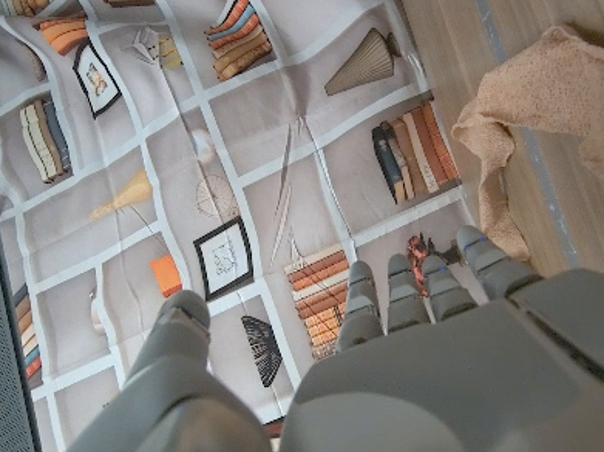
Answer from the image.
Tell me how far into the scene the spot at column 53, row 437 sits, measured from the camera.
It's 68.0 cm away.
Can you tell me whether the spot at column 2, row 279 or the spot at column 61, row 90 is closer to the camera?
The spot at column 61, row 90 is closest.
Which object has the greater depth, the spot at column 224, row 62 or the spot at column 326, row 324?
That's the spot at column 224, row 62.
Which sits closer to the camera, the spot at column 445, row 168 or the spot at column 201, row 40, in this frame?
That's the spot at column 445, row 168.
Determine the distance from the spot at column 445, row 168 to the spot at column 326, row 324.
29.6 cm or so.
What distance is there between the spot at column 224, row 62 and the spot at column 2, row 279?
roughly 127.4 cm
